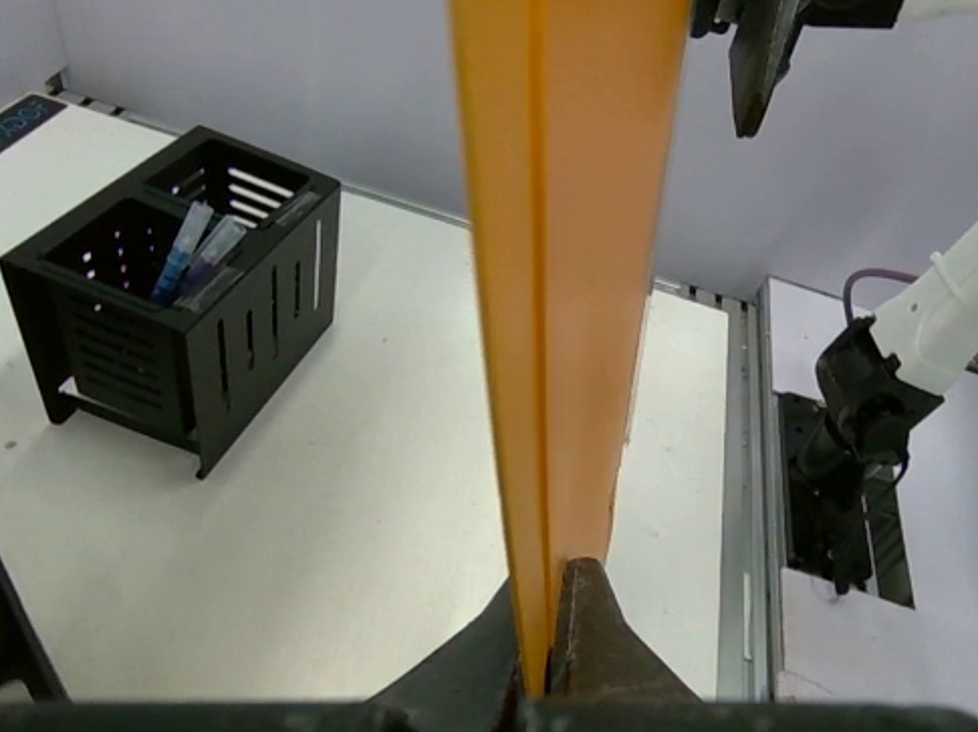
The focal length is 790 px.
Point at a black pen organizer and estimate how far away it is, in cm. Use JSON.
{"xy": [184, 376], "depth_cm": 45.8}
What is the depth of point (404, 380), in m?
0.630
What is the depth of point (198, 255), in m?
0.479
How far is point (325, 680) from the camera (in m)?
0.459
